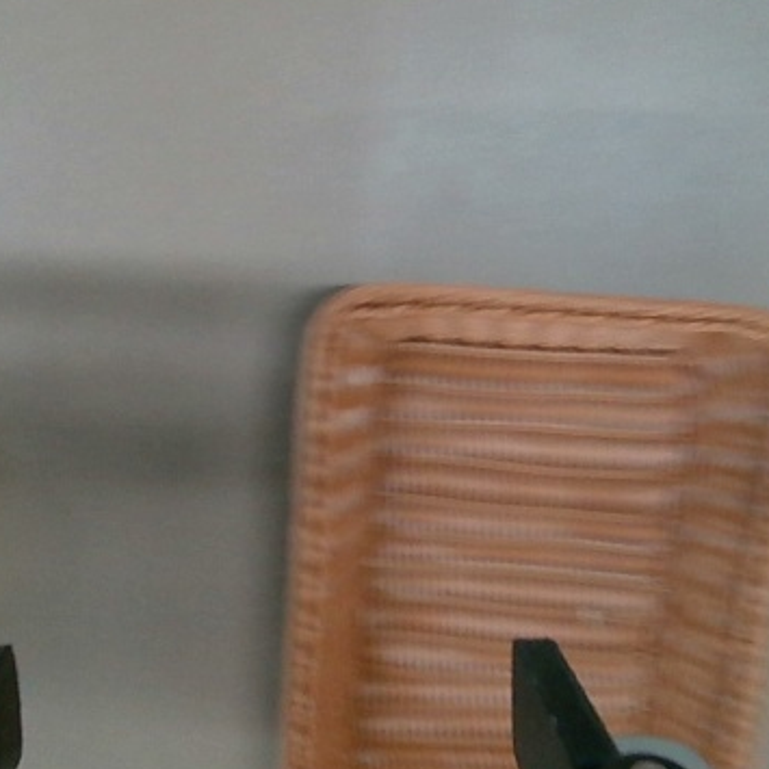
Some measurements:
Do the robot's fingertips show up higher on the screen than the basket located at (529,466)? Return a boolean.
false
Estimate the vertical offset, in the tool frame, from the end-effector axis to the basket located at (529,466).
down 3.9 cm
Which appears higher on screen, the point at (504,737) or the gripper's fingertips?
the gripper's fingertips
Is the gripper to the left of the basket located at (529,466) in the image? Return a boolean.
true
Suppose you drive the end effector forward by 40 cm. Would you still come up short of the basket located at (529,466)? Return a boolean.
false
